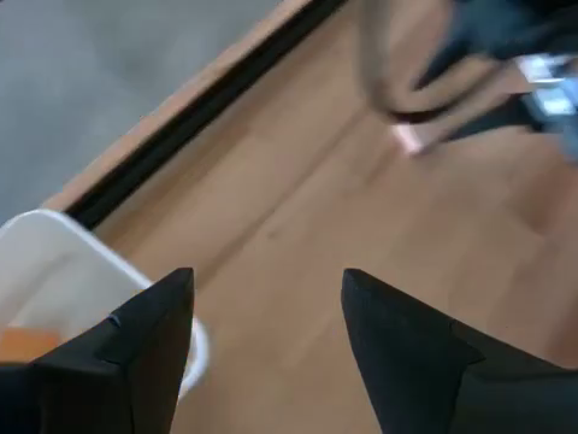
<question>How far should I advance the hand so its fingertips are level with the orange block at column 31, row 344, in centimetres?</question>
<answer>About 12.8 cm.</answer>
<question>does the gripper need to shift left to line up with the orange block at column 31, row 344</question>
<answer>Yes.</answer>
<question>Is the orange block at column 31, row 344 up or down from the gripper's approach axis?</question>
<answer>Down.</answer>
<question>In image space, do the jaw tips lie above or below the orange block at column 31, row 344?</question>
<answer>Above.</answer>
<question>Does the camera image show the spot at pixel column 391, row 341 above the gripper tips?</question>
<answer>No.</answer>
